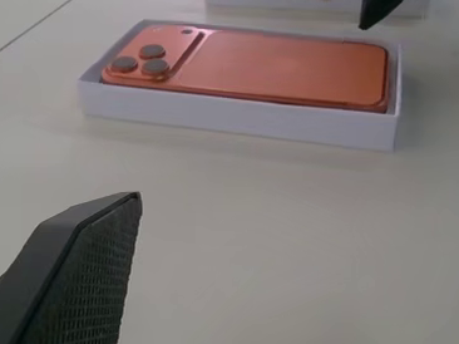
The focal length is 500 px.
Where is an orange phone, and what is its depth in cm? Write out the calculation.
Location: (233, 63)
Endpoints: (118, 52), (387, 79)
Span in the image = √((387 − 118)² + (79 − 52)²) = 270 px
Actual span ≈ 15.8 cm
Distance = focal length × actual span / span in the image = 500 × 15.8 / 270 = 29.3 cm
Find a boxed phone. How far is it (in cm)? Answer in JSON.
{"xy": [351, 128], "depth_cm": 25.1}
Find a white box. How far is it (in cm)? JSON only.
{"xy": [309, 124], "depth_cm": 25.6}
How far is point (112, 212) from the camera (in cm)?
8.8
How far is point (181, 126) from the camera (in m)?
0.278
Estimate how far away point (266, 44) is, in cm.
30.5
